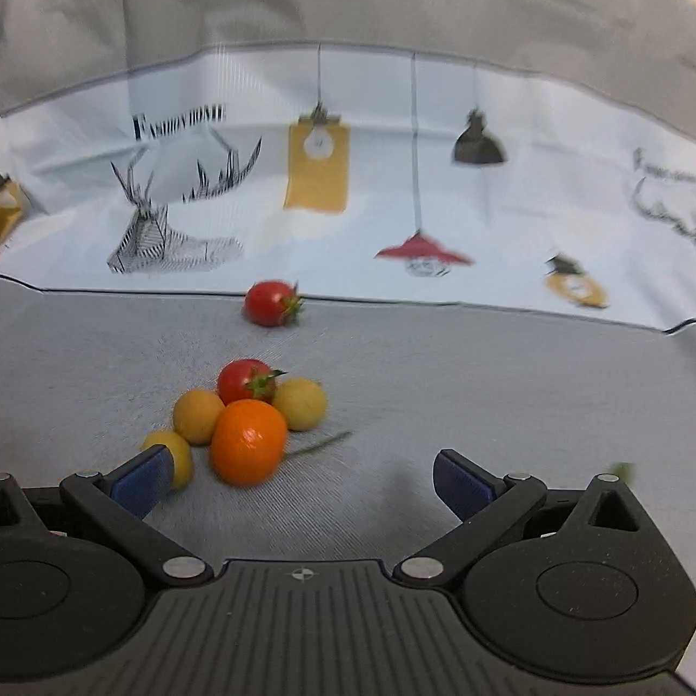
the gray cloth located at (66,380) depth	9.0 inches
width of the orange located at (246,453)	1.3 inches
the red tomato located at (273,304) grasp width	1.5 inches
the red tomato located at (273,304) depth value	9.7 inches
